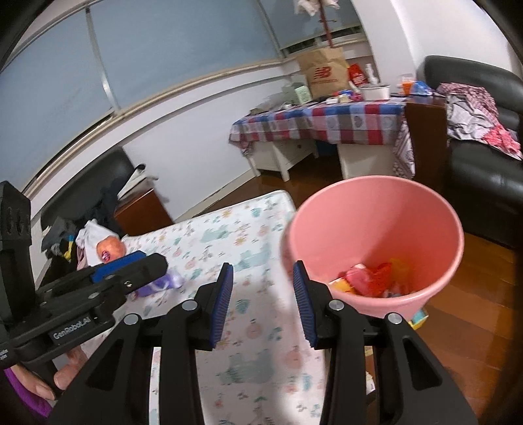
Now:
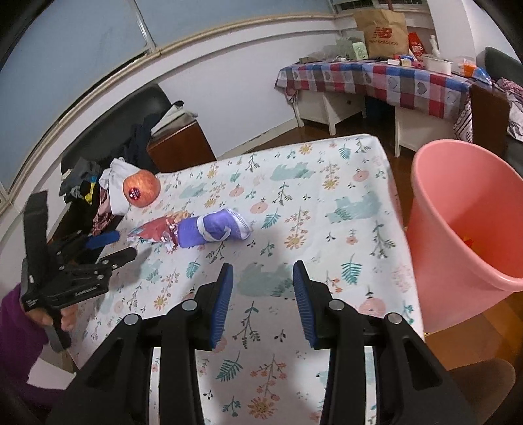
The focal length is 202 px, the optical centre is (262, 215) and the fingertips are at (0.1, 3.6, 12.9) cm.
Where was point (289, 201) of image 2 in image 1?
[210, 258]
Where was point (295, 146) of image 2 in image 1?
[221, 211]
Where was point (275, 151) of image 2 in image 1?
[206, 217]
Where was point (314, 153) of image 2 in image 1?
[233, 216]
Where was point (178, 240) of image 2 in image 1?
[138, 291]
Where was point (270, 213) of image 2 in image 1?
[197, 268]
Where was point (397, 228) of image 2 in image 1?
[279, 270]
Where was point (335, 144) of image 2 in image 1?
[249, 205]
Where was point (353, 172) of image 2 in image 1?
[258, 228]
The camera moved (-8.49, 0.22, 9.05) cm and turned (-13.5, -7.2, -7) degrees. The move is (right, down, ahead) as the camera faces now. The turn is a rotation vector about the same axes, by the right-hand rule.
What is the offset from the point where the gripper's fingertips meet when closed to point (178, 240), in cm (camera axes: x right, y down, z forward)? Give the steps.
Match in image 1: (138, 291)
Lens distortion: too large to triangulate
Depth by eye ≈ 25.6 cm
Right of the camera ≈ -11.3 cm
Down from the camera ≈ 3.3 cm
From the fingertips = (right, down, depth) - fingertips = (-11.3, 3.3, 25.6) - (0.1, 3.6, 12.9) = (-11.4, -0.3, 12.7) cm
If I closed now, would that point be between the fingertips? no
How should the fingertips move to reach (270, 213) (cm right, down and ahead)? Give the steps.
Match in image 1: (197, 268)
Lens distortion: too large to triangulate
Depth by eye ≈ 25.5 cm
Right of the camera = (x - centre x) × depth / focal length = (270 - 262) × 25.5 / 202 = 1.0 cm
Down from the camera = (y - centre y) × depth / focal length = (213 - 215) × 25.5 / 202 = -0.3 cm
From the fingertips = (right, down, depth) - fingertips = (1.0, -0.3, 25.5) - (0.1, 3.6, 12.9) = (0.9, -3.9, 12.6) cm
If I closed now, would that point be between the fingertips? no
